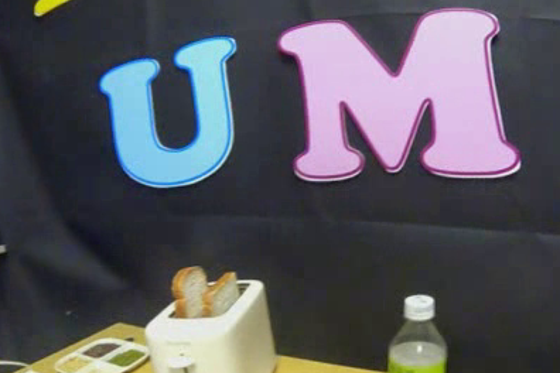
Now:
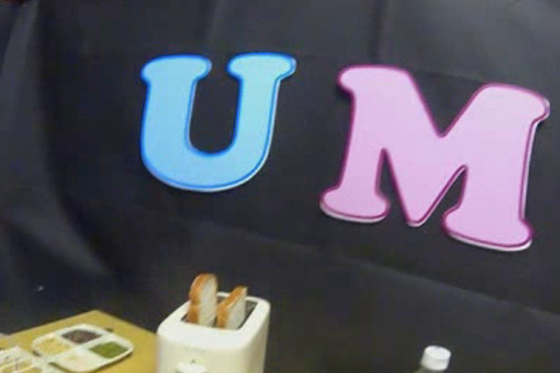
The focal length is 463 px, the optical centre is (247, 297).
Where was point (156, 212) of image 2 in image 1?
[152, 216]
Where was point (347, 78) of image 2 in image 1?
[286, 42]
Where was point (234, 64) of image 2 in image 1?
[179, 57]
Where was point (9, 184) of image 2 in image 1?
[14, 220]
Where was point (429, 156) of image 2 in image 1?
[388, 98]
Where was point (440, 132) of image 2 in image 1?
[393, 71]
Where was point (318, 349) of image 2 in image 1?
[329, 319]
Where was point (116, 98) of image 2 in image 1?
[85, 116]
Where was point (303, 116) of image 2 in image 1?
[257, 90]
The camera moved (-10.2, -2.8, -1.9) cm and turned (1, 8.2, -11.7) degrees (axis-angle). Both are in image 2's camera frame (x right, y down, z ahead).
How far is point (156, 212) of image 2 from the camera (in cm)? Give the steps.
Match in image 1: (152, 216)
Lens distortion: too large to triangulate
Estimated depth ≈ 86.5 cm
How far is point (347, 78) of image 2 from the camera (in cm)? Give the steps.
Match in image 1: (286, 42)
Lens distortion: too large to triangulate
Estimated depth ≈ 66.4 cm
